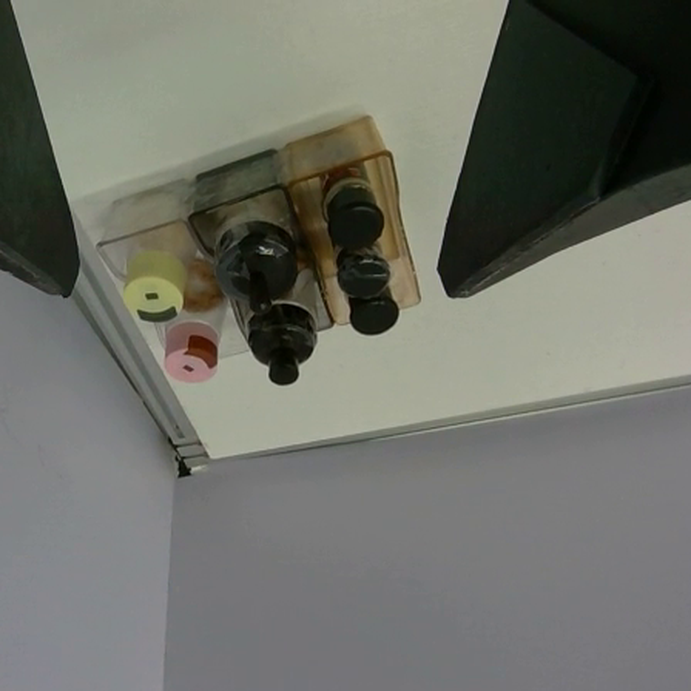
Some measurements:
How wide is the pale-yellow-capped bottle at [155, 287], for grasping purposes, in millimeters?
~46 mm

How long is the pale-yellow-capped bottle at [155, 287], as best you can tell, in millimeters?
~76 mm

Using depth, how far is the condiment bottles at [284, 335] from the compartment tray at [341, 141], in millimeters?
~159 mm

